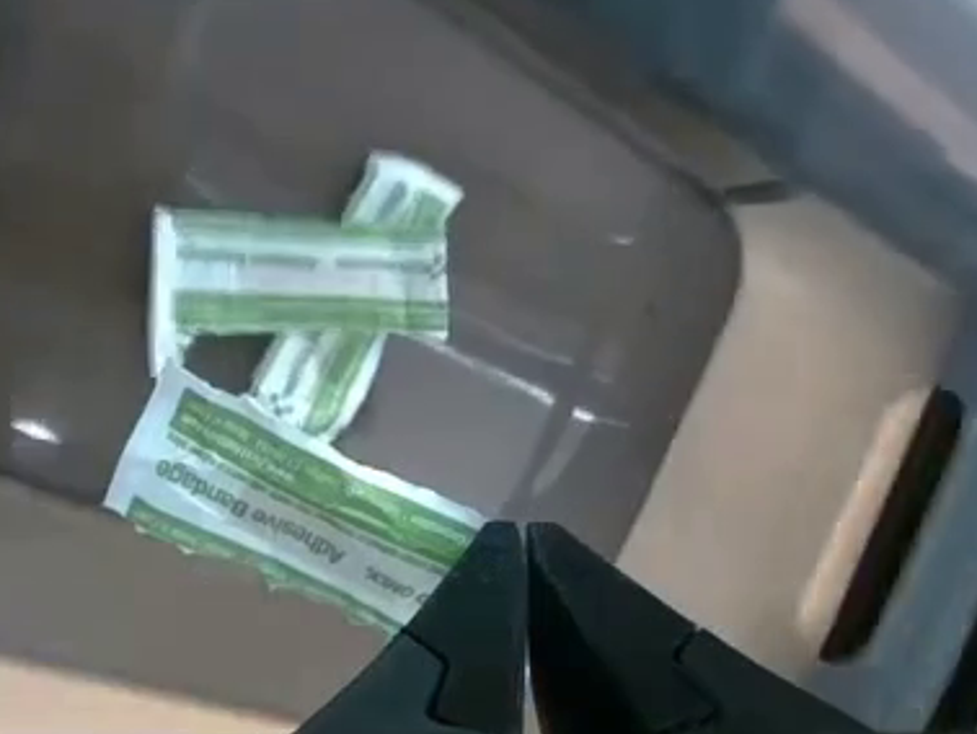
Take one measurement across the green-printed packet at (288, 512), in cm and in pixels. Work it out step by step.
True size ≈ 3.1 cm
Endpoints: (261, 570), (323, 442)
Size in pixels = √((323 - 261)² + (570 - 442)²) = 142 px
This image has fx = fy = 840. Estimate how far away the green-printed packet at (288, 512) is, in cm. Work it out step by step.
Depth = focal length × true size / size in pixels = 840 × 3.1 / 142 = 18.3 cm
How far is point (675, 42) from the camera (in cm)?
18.9
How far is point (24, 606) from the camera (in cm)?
16.3
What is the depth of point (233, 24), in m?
0.16
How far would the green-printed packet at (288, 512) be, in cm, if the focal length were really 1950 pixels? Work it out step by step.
Depth = focal length × true size / size in pixels = 1950 × 3.1 / 142 = 42.6 cm
